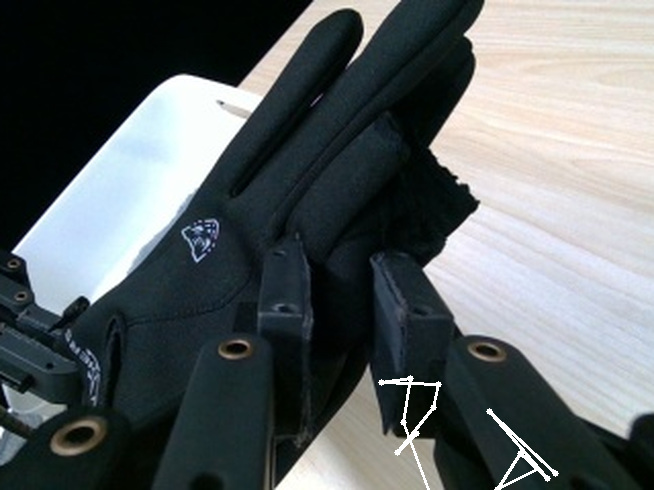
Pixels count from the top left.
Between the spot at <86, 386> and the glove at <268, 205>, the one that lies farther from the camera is the spot at <86, 386>.
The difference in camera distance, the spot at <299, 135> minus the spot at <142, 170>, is -33 cm.
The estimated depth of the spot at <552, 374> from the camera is 24 cm.
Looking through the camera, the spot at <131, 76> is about 75 cm away.
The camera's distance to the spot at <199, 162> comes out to 47 cm.
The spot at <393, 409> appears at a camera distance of 8 cm.
